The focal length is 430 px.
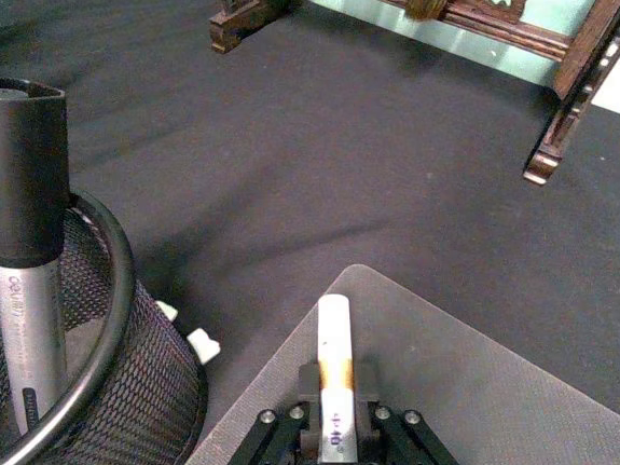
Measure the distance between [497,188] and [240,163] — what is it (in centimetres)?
15.5

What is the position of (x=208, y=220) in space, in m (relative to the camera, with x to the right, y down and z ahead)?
(-0.056, -0.007, 0.237)

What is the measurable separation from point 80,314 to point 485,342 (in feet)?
0.60

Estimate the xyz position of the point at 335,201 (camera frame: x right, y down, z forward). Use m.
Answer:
(0.015, -0.018, 0.244)

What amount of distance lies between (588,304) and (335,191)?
0.14 meters

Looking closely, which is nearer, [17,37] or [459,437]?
[459,437]

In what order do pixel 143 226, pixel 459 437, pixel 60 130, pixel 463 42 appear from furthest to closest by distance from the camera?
pixel 463 42 > pixel 143 226 > pixel 459 437 > pixel 60 130

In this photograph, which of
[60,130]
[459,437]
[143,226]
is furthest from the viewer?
[143,226]

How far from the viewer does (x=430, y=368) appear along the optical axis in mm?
185

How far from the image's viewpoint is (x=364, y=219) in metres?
0.23

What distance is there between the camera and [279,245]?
22.6 cm

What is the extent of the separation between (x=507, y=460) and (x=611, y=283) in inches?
4.29

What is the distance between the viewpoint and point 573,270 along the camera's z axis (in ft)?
0.70

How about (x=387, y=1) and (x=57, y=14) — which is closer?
(x=387, y=1)

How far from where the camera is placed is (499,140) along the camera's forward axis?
27.3 cm

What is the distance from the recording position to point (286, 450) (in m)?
0.12

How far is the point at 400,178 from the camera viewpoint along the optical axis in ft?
0.83

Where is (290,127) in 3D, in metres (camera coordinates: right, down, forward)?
(-0.013, -0.069, 0.283)

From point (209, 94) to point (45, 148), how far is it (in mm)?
217

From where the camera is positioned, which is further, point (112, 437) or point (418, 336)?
point (418, 336)

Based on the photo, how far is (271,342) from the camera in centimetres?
19.3

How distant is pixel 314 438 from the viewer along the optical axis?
5.30 inches

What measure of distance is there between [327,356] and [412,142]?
166mm
